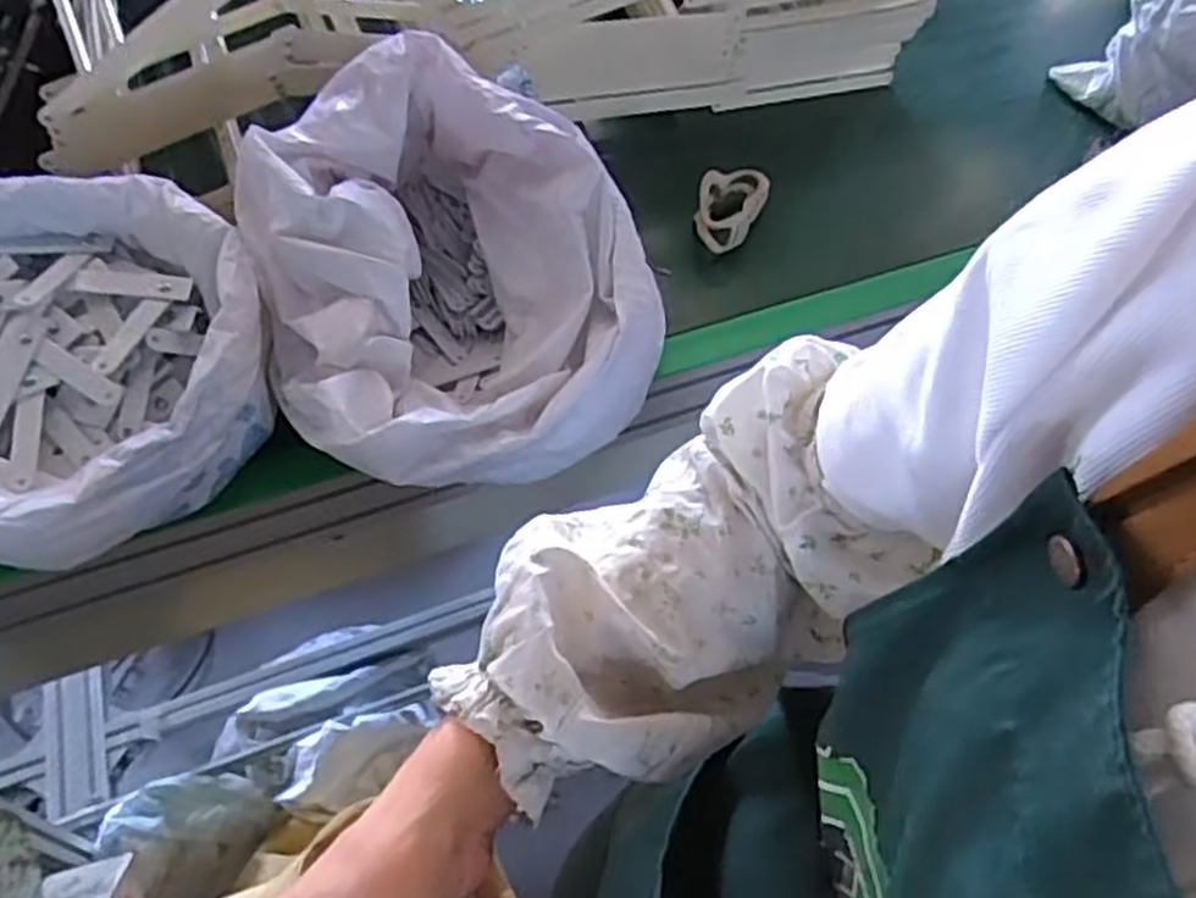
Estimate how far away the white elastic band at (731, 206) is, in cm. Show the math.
Endpoints: (717, 169), (717, 255)
True size: about 8.5 cm
Apparent size = 255 - 169 = 86 px
Focal length: about 860 px
Distance = focal length * true size / apparent size = 860 * 8.5 / 86 = 85.0 cm
